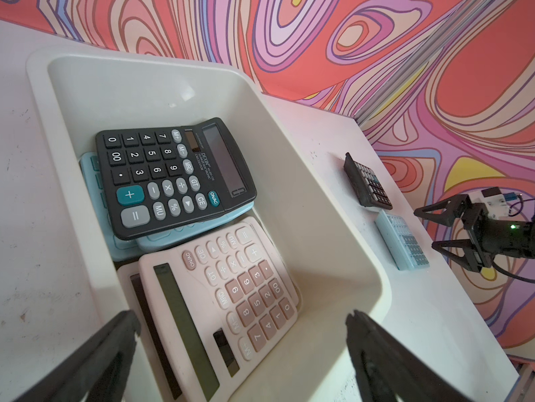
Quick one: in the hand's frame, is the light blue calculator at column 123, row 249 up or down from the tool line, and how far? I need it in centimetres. Down by 4.3 cm.
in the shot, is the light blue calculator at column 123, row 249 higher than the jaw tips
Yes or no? Yes.
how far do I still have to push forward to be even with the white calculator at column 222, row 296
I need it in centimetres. About 8.4 cm.
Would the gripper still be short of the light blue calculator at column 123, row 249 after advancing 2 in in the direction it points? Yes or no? Yes.
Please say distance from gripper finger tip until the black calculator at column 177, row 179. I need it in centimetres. About 16.8 cm.
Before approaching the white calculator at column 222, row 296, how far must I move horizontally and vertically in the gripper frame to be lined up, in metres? Left by 0.017 m and down by 0.082 m.
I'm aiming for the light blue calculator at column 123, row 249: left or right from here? Left.
